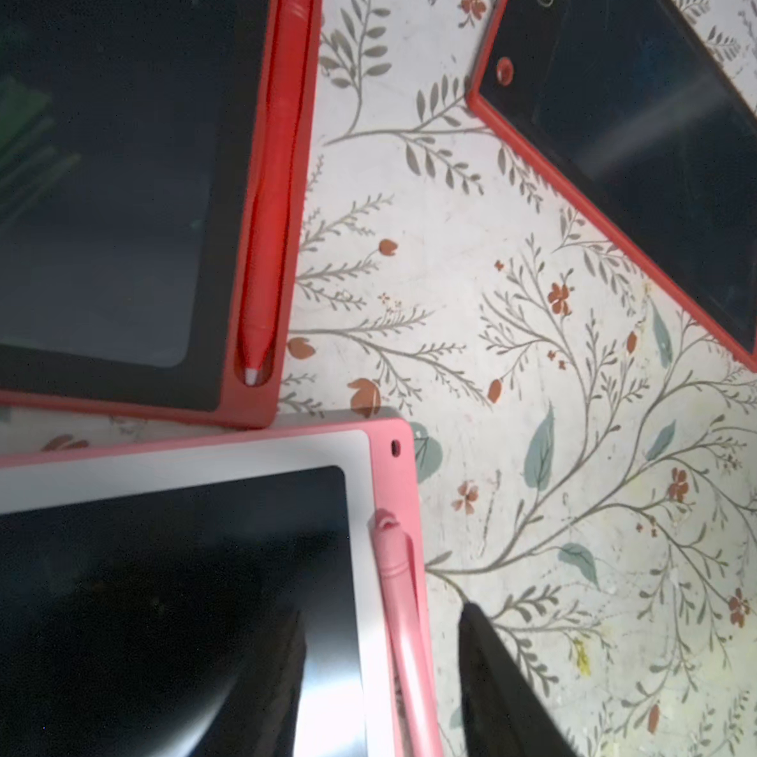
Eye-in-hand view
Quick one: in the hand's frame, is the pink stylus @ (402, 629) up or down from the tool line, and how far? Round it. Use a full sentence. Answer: The up/down move of the end effector in its own frame that lines it up with the pink stylus @ (402, 629) is 0.03 m down.
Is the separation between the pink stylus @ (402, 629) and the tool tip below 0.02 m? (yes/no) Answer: No
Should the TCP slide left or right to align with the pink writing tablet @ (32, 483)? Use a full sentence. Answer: To grasp the pink writing tablet @ (32, 483), the jaws have to slide left.
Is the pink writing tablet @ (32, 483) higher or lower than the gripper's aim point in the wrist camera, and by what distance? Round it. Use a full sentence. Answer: In the wrist view, the vertical jog that puts the tool tip in line with the pink writing tablet @ (32, 483) is 0.03 m up.
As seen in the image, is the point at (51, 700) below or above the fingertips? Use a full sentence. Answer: In the image, the point at (51, 700) is below the fingertips.
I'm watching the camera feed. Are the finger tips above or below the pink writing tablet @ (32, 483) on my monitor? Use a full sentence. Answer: In the image, the finger tips are below the pink writing tablet @ (32, 483).
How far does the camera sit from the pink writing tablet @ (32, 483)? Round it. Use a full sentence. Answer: In this image, the depth of the pink writing tablet @ (32, 483) is roughly 0.09 m.
